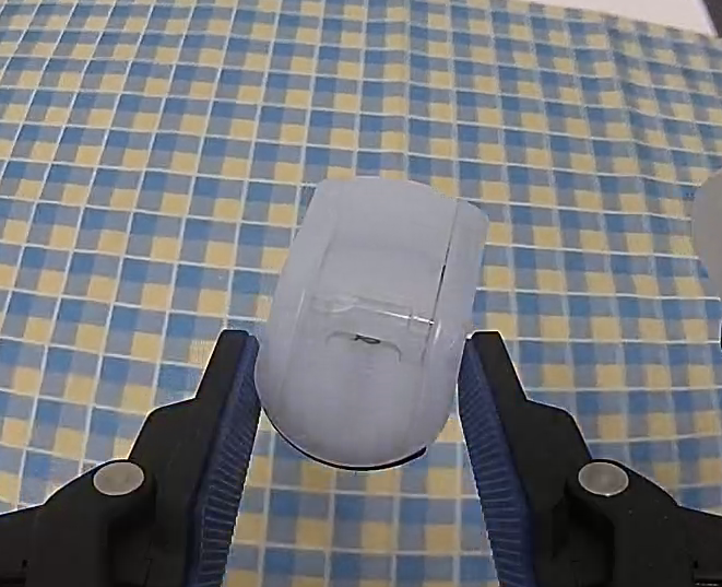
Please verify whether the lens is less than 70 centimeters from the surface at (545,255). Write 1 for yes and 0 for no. 1
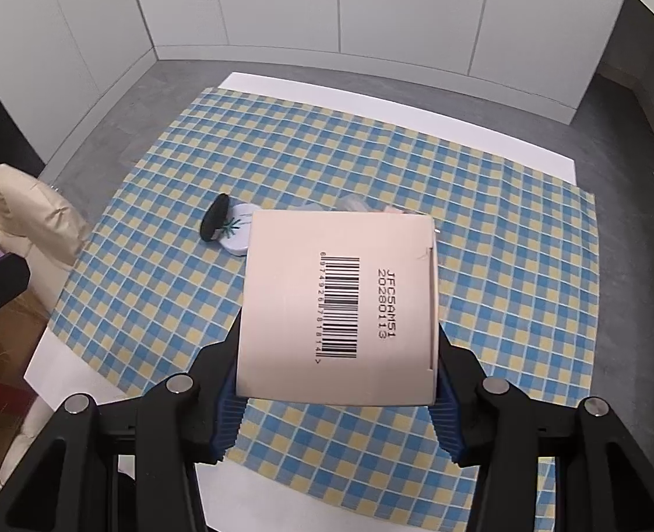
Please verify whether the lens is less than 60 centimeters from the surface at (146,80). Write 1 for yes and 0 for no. 0
